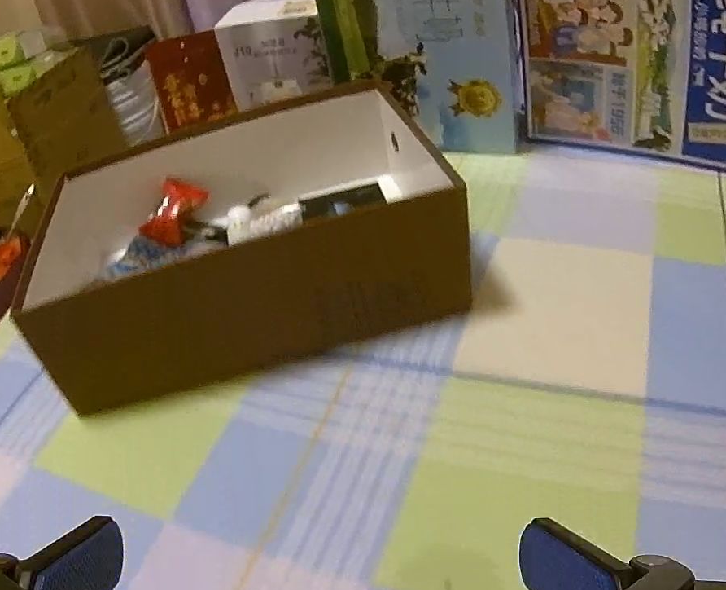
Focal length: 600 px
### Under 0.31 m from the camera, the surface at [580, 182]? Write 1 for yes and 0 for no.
0

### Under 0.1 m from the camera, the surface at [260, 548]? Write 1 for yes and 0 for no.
0

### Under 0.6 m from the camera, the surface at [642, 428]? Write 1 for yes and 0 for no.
1

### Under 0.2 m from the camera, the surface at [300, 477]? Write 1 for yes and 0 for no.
0

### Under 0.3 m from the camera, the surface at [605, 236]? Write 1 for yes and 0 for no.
0

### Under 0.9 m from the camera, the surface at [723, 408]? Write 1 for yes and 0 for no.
1

